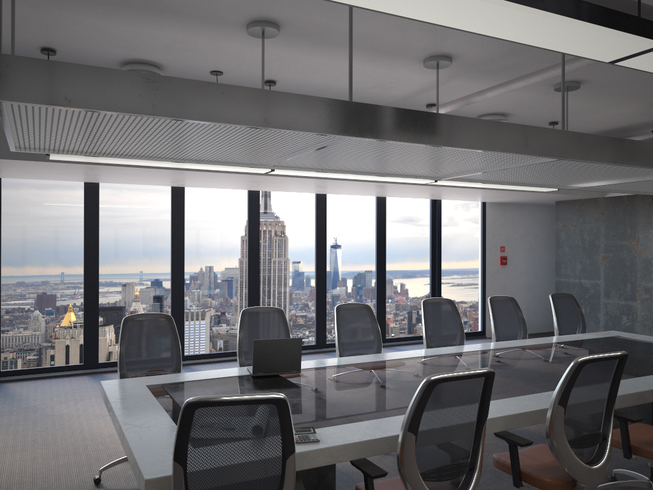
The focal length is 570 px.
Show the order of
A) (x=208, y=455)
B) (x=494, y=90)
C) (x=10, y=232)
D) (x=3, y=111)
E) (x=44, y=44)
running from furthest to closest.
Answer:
(x=10, y=232), (x=494, y=90), (x=44, y=44), (x=3, y=111), (x=208, y=455)

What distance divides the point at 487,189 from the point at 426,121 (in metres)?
5.29

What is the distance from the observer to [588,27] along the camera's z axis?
75.7 inches

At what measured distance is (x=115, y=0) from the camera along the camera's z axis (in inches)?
149

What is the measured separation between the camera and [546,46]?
2090 mm

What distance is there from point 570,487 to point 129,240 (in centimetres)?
641

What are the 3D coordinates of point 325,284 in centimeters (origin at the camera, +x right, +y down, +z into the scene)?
(-2, 64, 920)

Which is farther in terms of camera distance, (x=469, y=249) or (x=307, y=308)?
(x=469, y=249)

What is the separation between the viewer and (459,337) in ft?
19.4

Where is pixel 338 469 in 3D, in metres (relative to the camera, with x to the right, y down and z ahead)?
(0.09, 1.72, 4.33)

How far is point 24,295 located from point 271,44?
16.0ft

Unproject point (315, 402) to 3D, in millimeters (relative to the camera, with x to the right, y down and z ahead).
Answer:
(-65, 971, 3494)

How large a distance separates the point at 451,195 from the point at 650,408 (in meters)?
4.91

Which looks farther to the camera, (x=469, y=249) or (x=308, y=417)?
(x=469, y=249)

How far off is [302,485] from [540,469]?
1.47m

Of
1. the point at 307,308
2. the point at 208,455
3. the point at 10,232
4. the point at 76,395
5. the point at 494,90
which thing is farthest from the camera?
the point at 307,308

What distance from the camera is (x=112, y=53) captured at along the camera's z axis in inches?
190

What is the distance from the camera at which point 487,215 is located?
1066 centimetres

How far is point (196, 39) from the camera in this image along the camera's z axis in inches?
177

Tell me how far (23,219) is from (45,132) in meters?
4.86

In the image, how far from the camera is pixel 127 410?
3295 mm

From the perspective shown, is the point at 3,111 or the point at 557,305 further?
the point at 557,305

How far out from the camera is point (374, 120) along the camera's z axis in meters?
3.09
